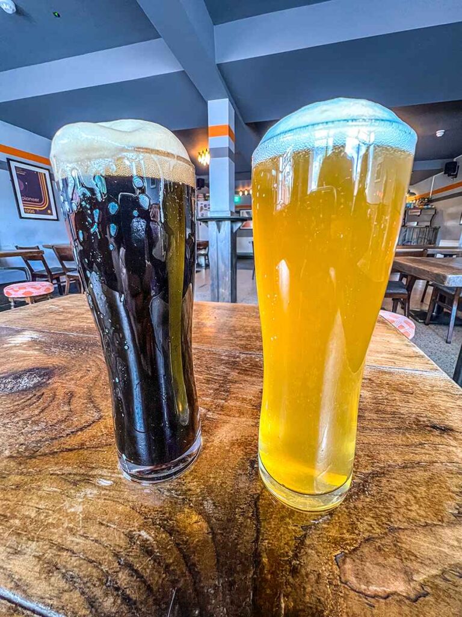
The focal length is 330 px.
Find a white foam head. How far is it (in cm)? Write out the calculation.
Pixel: (335, 128)
Edges: (263, 136), (409, 126)
Apparent size = sqrt((409 - 263)^2 + (136 - 126)^2) = 146 px
Physical size: about 7.0 cm
Distance from the camera = focal length * physical size / apparent size = 330 * 7.0 / 146 = 15.8 cm
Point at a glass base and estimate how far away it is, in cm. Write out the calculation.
Pixel: (301, 497)
Edges: (263, 482), (340, 502)
Apparent size = sqrt((340 - 263)^2 + (502 - 482)^2) = 80 px
Physical size: about 4.4 cm
Distance from the camera = focal length * physical size / apparent size = 330 * 4.4 / 80 = 18.2 cm
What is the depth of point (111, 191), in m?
0.167
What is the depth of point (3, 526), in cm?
16.8
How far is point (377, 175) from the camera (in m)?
0.158
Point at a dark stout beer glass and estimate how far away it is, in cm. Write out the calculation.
Pixel: (137, 281)
Edges: (115, 123), (167, 478)
Apparent size = sqrt((167 - 115)^2 + (478 - 123)^2) = 359 px
Physical size: about 20.1 cm
Distance from the camera = focal length * physical size / apparent size = 330 * 20.1 / 359 = 18.5 cm
